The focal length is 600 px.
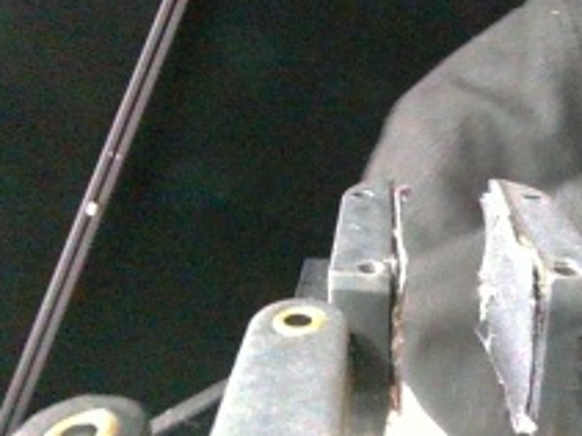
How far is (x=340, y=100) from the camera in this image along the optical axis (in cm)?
116.6

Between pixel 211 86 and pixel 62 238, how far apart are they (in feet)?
1.240

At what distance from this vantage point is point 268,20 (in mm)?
1106

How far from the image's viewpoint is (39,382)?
1.214 m

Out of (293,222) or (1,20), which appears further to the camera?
(293,222)

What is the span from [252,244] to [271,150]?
19.1 cm

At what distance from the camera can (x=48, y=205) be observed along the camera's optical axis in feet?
3.696

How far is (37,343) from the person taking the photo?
1.163m

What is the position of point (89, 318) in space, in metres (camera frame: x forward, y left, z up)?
(1.209, 0.370, -0.187)

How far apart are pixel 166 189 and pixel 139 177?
2.04 inches

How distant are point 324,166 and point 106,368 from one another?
1.885 feet

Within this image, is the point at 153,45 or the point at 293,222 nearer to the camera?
the point at 153,45

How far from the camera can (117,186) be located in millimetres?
1143

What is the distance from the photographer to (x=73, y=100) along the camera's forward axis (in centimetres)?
108.3

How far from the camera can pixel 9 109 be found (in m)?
1.074

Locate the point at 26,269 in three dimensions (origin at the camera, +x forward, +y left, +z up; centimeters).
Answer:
(115.4, 46.1, -8.8)

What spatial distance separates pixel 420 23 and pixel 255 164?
16.80 inches

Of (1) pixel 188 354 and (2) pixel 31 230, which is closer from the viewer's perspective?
(2) pixel 31 230

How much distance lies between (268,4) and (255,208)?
1.265 ft

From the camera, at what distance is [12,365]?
3.948ft

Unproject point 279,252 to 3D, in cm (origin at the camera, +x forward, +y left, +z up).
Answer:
(123.3, 1.7, -6.8)
